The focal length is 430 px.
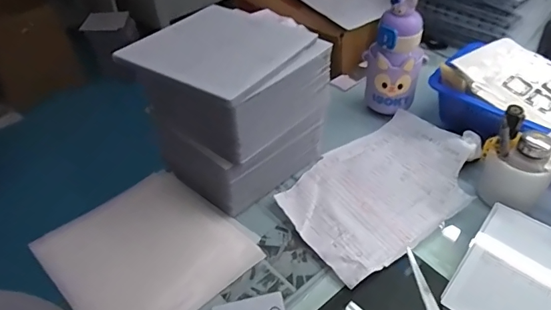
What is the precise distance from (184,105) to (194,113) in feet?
0.047

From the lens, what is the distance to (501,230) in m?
0.516

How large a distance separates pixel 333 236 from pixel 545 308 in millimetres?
249

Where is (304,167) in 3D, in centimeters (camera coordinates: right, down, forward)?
(4.5, 2.0, 65.2)

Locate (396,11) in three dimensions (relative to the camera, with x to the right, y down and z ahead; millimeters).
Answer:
(184, -217, 639)

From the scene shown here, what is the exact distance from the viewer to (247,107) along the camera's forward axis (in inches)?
18.87

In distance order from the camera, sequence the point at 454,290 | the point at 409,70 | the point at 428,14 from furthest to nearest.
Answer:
1. the point at 428,14
2. the point at 409,70
3. the point at 454,290

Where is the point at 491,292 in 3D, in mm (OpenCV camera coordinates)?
(238, 152, 452)

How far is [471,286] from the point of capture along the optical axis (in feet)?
1.508

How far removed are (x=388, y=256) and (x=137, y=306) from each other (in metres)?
0.301

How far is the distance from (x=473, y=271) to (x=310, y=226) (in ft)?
0.679

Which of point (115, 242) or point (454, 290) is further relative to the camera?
point (115, 242)

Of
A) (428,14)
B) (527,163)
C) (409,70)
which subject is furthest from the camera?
(428,14)

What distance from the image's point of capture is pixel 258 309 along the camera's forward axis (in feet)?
1.587

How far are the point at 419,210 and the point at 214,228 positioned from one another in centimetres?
28.0

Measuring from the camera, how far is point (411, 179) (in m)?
0.618

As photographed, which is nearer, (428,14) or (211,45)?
(211,45)

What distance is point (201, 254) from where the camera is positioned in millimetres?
554

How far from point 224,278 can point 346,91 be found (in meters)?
0.435

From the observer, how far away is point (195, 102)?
483 mm

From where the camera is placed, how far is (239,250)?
1.797 feet

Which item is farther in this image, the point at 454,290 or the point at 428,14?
the point at 428,14

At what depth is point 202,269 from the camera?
536mm
